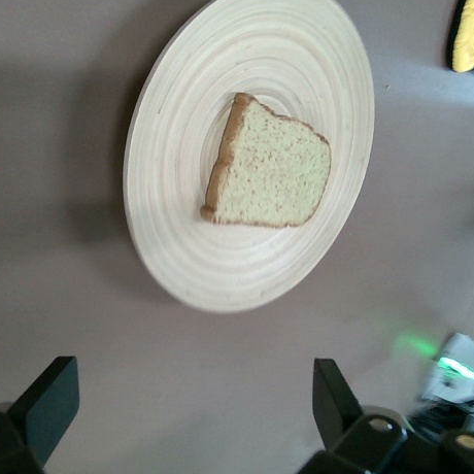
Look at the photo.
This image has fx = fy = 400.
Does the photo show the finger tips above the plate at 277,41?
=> No.
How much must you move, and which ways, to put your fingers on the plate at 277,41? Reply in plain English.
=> 6.1 centimeters to the right, 21.3 centimeters up and 20.8 centimeters forward to reach the plate.
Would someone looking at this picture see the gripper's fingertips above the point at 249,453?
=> Yes.
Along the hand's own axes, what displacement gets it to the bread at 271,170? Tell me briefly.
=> 6.0 centimeters to the right, 10.1 centimeters up and 24.2 centimeters forward.
